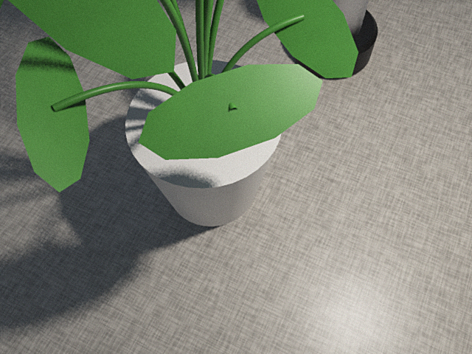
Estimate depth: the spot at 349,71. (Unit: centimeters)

26.4 cm

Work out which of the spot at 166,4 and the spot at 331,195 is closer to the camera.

The spot at 166,4

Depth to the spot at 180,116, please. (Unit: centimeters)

21.2 cm

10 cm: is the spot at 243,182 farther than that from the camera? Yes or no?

Yes

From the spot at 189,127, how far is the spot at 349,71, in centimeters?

10.4 cm

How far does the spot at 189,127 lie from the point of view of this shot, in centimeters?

21.2 cm

